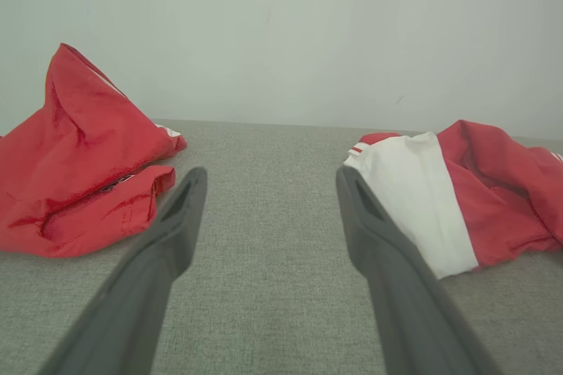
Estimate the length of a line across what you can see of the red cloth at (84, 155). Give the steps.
True span ≈ 17.1 cm
Edges: (6, 251), (129, 101)
Span in the image = √((129 - 6)² + (251 - 101)²) = 194 px
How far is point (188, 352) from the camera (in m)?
0.187
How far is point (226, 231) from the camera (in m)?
0.262
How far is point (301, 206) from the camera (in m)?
0.291
